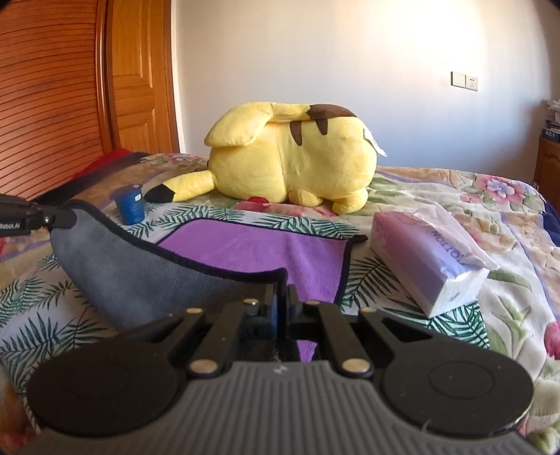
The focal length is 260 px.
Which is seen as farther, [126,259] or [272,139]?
[272,139]

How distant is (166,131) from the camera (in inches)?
65.05

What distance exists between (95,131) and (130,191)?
0.558 m

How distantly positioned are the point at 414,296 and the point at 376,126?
4.337 ft

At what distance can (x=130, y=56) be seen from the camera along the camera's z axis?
115.9 centimetres

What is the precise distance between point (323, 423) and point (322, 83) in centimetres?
156.9

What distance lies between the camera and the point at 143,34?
1.179 meters

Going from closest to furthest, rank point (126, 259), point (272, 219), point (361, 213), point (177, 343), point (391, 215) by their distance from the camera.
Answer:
1. point (177, 343)
2. point (126, 259)
3. point (391, 215)
4. point (272, 219)
5. point (361, 213)

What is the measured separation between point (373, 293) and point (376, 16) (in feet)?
4.965

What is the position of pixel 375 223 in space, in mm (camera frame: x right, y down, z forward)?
(127, -8, 337)

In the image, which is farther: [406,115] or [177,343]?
[406,115]

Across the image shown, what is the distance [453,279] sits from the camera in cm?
20.9

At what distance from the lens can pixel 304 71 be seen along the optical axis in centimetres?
131.6

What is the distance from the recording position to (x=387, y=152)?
54.08 inches

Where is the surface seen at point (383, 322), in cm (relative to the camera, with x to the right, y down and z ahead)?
(3.4, 3.1, 7.8)

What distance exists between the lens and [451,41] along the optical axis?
0.909 metres

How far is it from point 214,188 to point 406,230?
1.410ft

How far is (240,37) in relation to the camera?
1.312m

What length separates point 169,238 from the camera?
38.9 centimetres

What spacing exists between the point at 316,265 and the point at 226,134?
1.123 ft

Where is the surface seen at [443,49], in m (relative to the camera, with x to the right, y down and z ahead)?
(0.890, -0.990, 0.956)

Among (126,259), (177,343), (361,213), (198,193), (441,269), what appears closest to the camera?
(177,343)
